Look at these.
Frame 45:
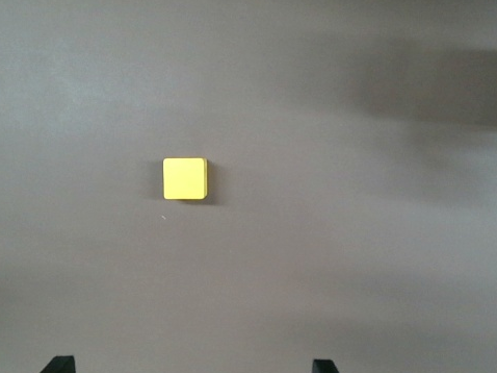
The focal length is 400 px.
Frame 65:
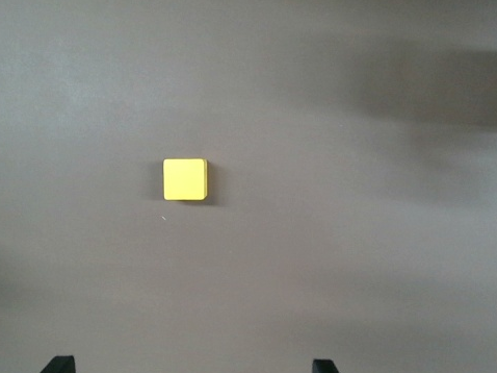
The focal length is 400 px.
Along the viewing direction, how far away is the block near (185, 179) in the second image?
It's 48.8 cm away.

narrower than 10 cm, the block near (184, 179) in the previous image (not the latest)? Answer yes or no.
Yes

